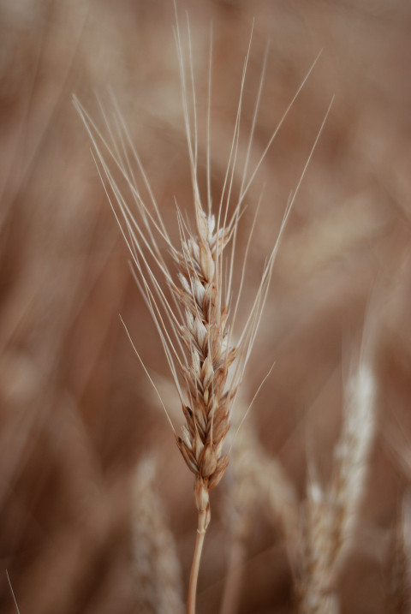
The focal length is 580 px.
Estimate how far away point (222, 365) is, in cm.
15.4
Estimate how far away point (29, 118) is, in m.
0.308
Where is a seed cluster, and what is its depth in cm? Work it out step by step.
Position in the image: (205, 356)
Opposite edges: (200, 210), (205, 526)
Size in pixels = sqrt((205 - 200)**2 + (526 - 210)**2) = 316 px
Physical size ~ 8.4 cm
Depth = focal length * physical size / size in pixels = 580 * 8.4 / 316 = 15.4 cm
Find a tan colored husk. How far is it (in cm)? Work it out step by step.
Position in the image: (337, 499)
Opposite edges: (310, 612), (368, 366)
Size in pixels = sqrt((368 - 310)**2 + (612 - 366)**2) = 253 px
Physical size ~ 9.6 cm
Depth = focal length * physical size / size in pixels = 580 * 9.6 / 253 = 22.0 cm
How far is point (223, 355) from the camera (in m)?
0.156
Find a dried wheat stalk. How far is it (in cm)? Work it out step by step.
Position in the image: (194, 281)
Opposite edges: (177, 20), (194, 606)
Size in pixels = sqrt((194 - 177)**2 + (606 - 20)**2) = 586 px
Physical size ~ 16.2 cm
Depth = focal length * physical size / size in pixels = 580 * 16.2 / 586 = 16.0 cm
